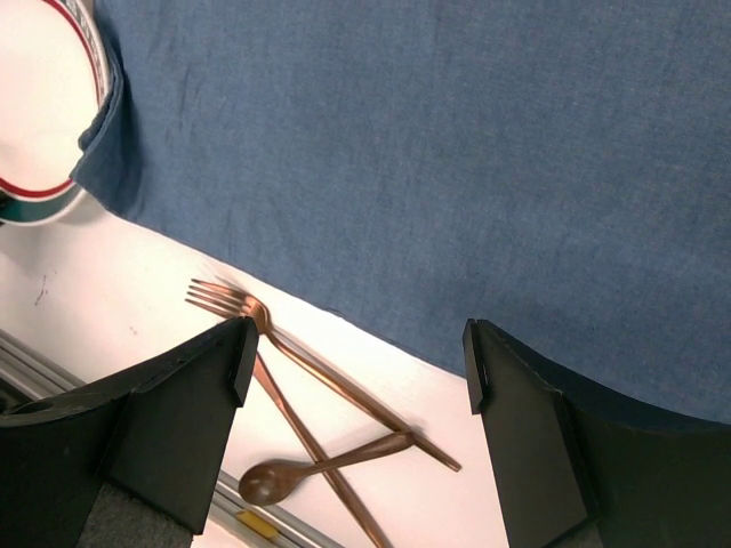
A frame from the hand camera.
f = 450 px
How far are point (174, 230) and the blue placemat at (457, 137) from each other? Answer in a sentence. A string stretched from point (174, 230) to the blue placemat at (457, 137) would measure 21.1 cm.
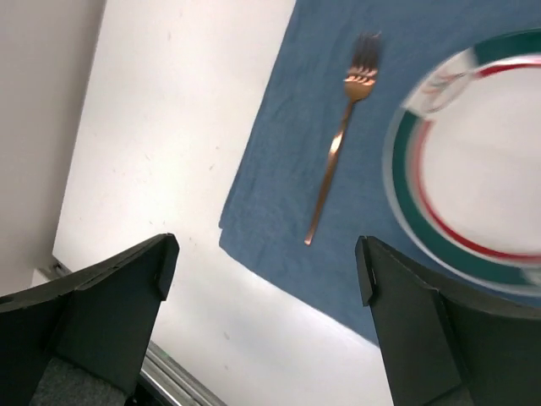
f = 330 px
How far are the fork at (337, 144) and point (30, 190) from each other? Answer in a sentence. A string stretched from the fork at (337, 144) to point (30, 190) would measure 52.0 cm.
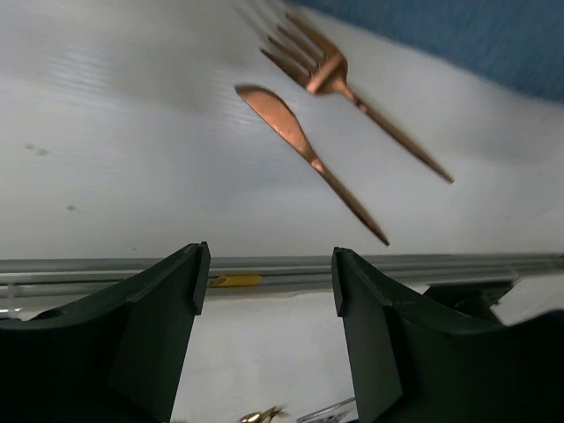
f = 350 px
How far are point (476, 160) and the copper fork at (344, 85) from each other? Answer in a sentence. A string stretched from point (476, 160) to the copper fork at (344, 85) would measure 15.8 cm.
